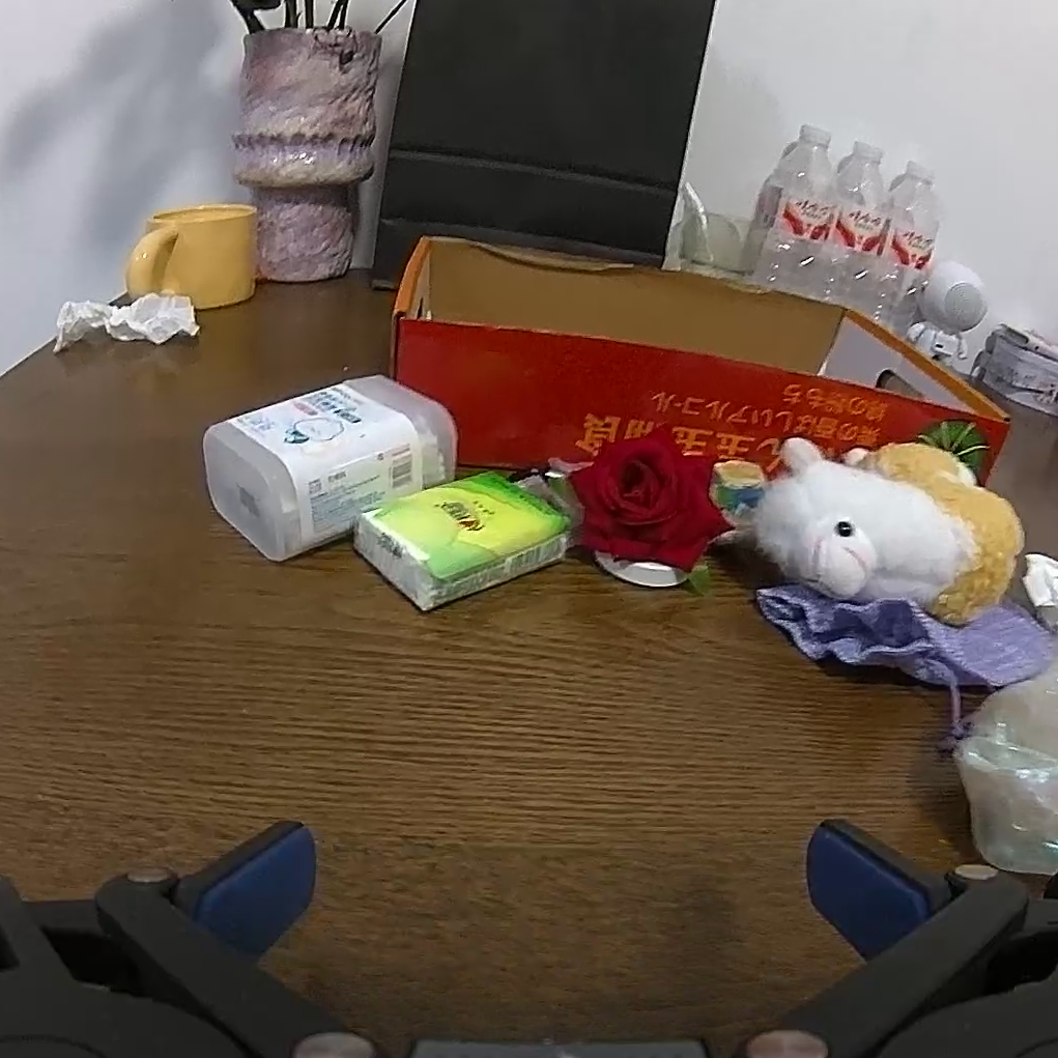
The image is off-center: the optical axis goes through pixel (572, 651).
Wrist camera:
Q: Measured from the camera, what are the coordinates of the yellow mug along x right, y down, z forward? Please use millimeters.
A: (-283, -301, 501)
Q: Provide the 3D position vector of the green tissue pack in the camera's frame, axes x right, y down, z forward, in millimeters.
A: (-43, -32, 266)
